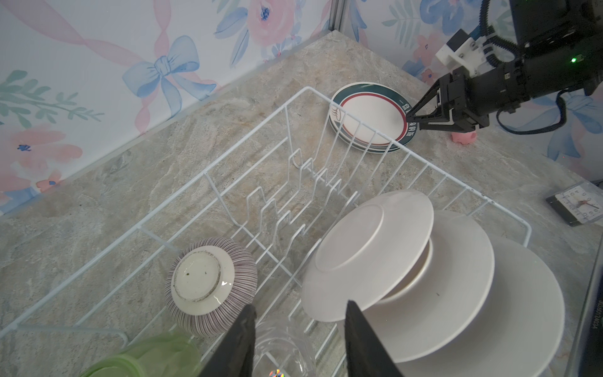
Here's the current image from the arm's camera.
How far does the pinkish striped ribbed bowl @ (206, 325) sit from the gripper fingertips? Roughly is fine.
The fingertips are 0.19 m from the pinkish striped ribbed bowl @ (206, 325).
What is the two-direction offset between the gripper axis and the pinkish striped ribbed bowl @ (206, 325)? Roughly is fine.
Aligning the claw with the pinkish striped ribbed bowl @ (206, 325) in the gripper frame takes 0.10 m left and 0.14 m down.
